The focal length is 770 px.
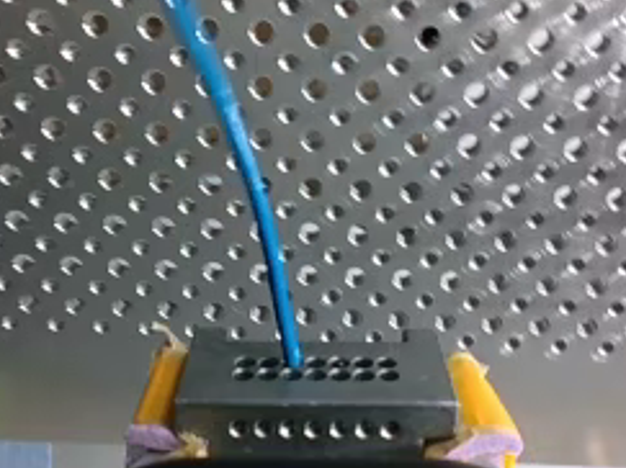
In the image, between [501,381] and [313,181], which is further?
[501,381]

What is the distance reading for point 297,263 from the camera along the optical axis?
32.1 centimetres

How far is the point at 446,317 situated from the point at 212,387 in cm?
23.4

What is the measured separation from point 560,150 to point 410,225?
6.3 centimetres

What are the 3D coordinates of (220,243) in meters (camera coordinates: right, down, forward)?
(-0.038, 0.004, 0.318)

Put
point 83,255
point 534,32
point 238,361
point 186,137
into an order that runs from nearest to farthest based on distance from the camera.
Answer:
point 238,361 < point 534,32 < point 186,137 < point 83,255

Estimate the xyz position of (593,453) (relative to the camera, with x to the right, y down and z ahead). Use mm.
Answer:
(130, 102, 357)

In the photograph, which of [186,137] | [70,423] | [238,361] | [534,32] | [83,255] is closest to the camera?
[238,361]

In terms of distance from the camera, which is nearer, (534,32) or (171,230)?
(534,32)

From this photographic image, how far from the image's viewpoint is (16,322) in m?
0.340

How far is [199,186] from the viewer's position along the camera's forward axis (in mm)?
308

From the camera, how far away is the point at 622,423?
34.9 cm

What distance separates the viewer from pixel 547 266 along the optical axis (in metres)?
0.317

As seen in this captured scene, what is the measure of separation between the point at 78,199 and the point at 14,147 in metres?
0.031

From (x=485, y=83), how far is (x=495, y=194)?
4.4 cm

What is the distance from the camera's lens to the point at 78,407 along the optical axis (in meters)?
0.357

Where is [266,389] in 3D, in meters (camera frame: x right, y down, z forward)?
(-0.007, 0.022, 0.111)

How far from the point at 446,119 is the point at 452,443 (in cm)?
20.5

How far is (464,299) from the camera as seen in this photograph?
0.325 m

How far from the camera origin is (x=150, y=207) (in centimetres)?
31.2

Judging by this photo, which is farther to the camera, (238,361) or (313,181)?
(313,181)

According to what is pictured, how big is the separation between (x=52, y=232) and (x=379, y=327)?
143mm

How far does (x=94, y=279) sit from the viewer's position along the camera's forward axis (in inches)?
12.89
